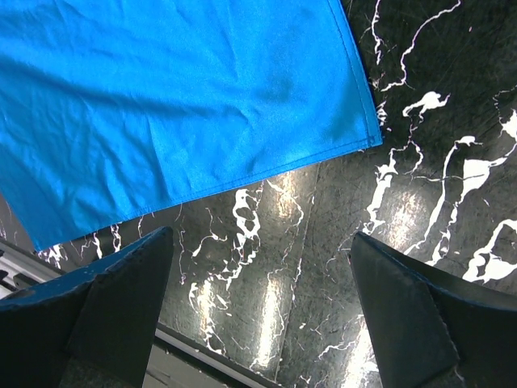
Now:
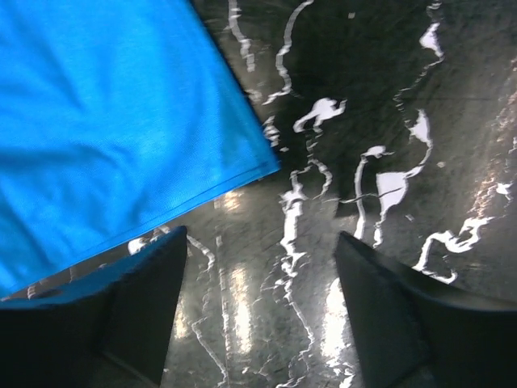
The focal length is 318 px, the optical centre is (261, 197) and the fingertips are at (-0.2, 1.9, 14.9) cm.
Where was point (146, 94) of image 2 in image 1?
[288, 71]
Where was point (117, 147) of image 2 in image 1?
[253, 110]
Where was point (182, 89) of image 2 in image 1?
[319, 70]
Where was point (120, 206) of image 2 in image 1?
[240, 158]
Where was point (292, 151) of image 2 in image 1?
[395, 131]
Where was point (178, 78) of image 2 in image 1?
[318, 62]
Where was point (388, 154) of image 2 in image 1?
[478, 144]
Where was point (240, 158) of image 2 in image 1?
[352, 130]
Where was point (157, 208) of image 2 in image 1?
[271, 163]
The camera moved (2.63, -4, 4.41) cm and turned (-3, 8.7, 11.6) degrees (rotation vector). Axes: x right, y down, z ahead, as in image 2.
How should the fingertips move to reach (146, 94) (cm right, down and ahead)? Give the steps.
In image 1: (288, 71)
Lens distortion: small
Without the rotation = (288, 71) rotated by (3, -8.7, -11.6) degrees = (212, 53)
Shift in x = 212 - 146 = 66 px
Pixels from centre = 212 - 261 = -49 px
Depth = (focal length * move right - pixels from centre * move ahead) / shift = (318 * 2.63 - (-49) * 4.41) / 66 = (836.34 - (-216.09)) / 66 = 1052.43 / 66 = 15.9 cm
Right of the camera = (x - centre x) * depth / focal length = (146 - 261) * 15.9 / 318 = -5.8 cm
Down from the camera = (y - centre y) * depth / focal length = (94 - 197) * 15.9 / 318 = -5.2 cm
From the fingertips = (right, down, depth) - fingertips = (-5.8, -5.2, 15.9) - (-0.2, 1.9, 14.9) = (-5.6, -7.1, 1.0) cm
Between the fingers? no
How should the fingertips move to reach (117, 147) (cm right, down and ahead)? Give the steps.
In image 1: (253, 110)
Lens distortion: small
Without the rotation = (253, 110) rotated by (3, -8.7, -11.6) degrees = (184, 98)
Shift in x = 184 - 117 = 67 px
Pixels from centre = 184 - 261 = -77 px
Depth = (focal length * move right - pixels from centre * move ahead) / shift = (318 * 2.63 - (-77) * 4.41) / 67 = (836.34 - (-339.57)) / 67 = 1175.91 / 67 = 17.6 cm
Right of the camera = (x - centre x) * depth / focal length = (117 - 261) * 17.6 / 318 = -8.0 cm
Down from the camera = (y - centre y) * depth / focal length = (147 - 197) * 17.6 / 318 = -2.8 cm
From the fingertips = (right, down, depth) - fingertips = (-8.0, -2.8, 17.6) - (-0.2, 1.9, 14.9) = (-7.8, -4.7, 2.7) cm
Between the fingers? no
